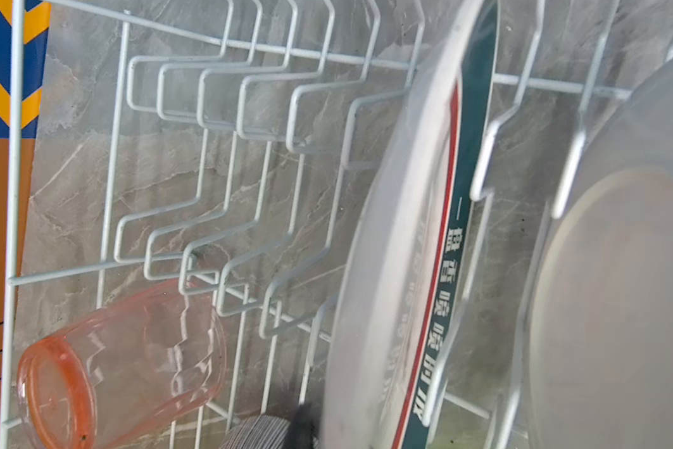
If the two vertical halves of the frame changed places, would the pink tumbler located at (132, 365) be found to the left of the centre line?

no

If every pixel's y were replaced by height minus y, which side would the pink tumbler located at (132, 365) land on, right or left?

left

